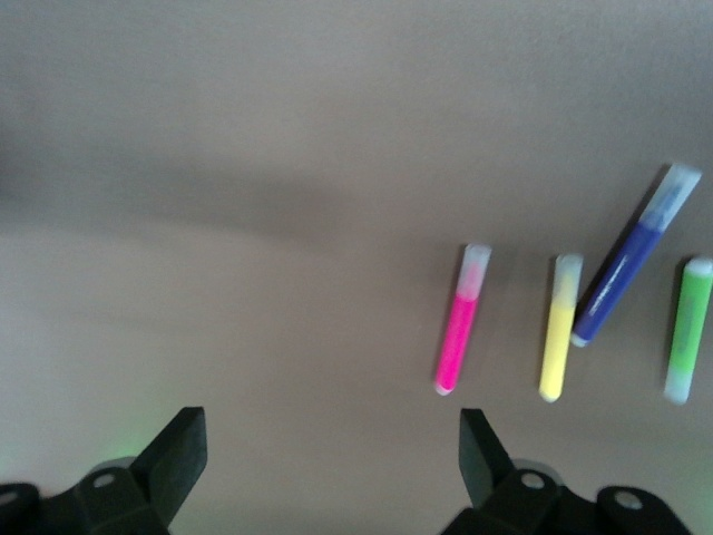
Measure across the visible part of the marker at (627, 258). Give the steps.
Actual size ≈ 12.5 cm
Edges: (572, 342), (688, 167)
Size in the image = √((688 - 572)² + (342 - 167)²) = 210 px
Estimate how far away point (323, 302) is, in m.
0.300
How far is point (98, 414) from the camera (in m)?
0.391
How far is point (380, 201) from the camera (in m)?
0.254
